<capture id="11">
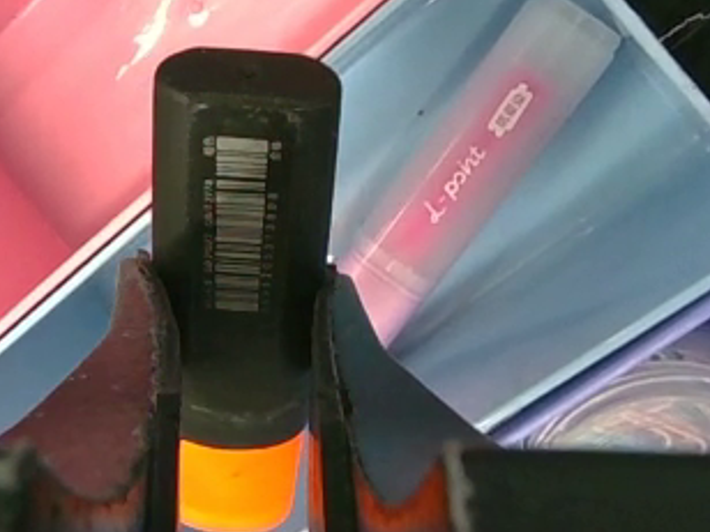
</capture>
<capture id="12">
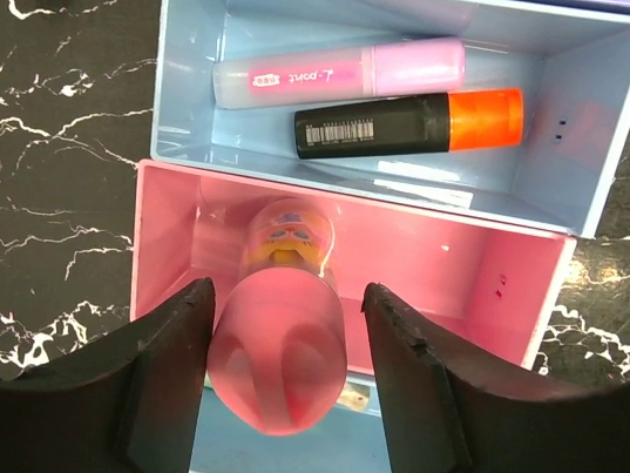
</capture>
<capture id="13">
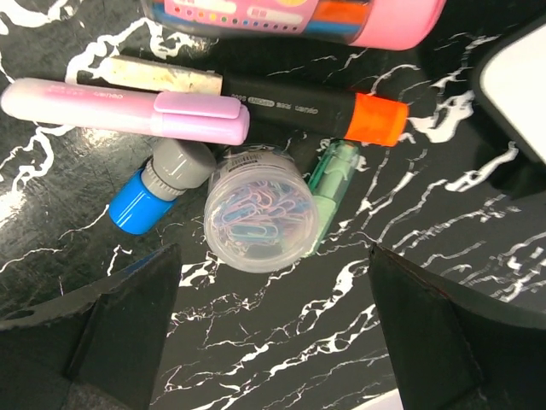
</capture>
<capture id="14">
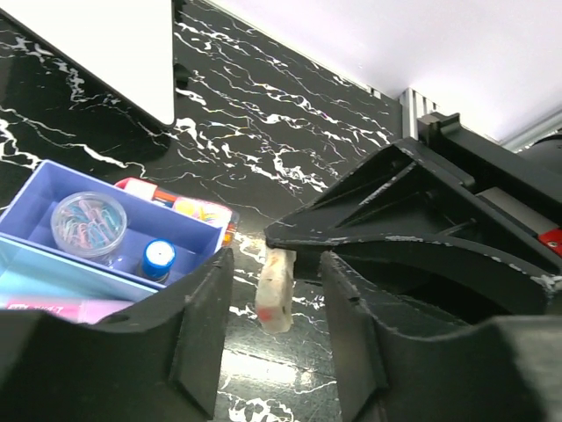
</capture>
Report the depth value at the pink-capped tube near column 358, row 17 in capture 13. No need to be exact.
Roughly 14 centimetres.
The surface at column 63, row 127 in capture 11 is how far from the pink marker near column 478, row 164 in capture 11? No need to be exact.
Looks like 12 centimetres.
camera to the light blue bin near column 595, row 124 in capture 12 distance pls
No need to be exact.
Depth: 17 centimetres.
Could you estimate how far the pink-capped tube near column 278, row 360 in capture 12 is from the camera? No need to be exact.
It's 12 centimetres away.
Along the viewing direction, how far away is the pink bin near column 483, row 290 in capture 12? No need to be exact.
Roughly 24 centimetres.
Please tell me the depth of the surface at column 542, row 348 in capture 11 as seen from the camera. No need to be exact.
Close to 18 centimetres.
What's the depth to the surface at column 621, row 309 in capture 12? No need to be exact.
Roughly 25 centimetres from the viewpoint.
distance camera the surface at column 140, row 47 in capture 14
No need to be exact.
Roughly 39 centimetres.
